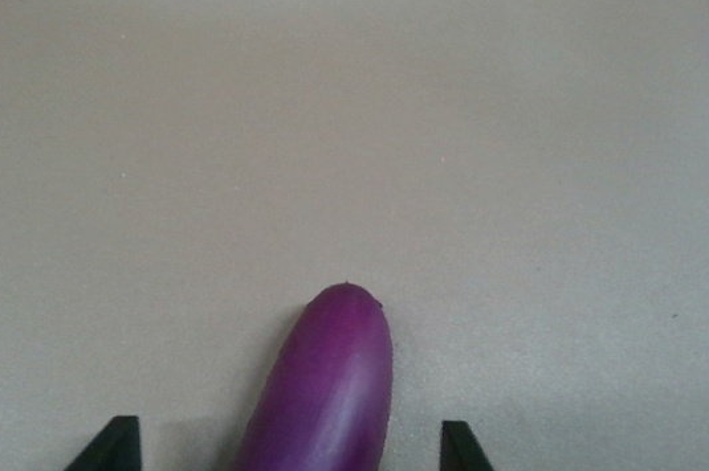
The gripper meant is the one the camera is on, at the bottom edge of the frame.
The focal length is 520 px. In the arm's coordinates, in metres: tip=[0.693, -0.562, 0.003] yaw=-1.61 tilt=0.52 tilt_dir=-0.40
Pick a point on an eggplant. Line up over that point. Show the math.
Eggplant: pixel (326, 425)
Where the gripper would land: (291, 450)
Offset right in the picture ≈ 0.005 m
Offset up in the picture ≈ 0.005 m
Picture right, in the arm's axes = (cos(yaw), sin(yaw)) = (cos(-1.61), sin(-1.61)) = (-0.039, -0.999)
Picture up, in the arm's axes = (-sin(yaw), cos(yaw)) = (0.999, -0.039)
Move = offset right * picture right + offset up * picture up = 0.005 * (-0.039, -0.999) + 0.005 * (0.999, -0.039) = (0.005, -0.005) m
New position = tip + move = (0.693, -0.562) + (0.005, -0.005) = (0.698, -0.567) m
Distance to move = sqrt(0.005^2 + (-0.005)^2) = 0.007 m
Lined up to begin with (within 0.02 m)? 0.007 < 0.02, so yes
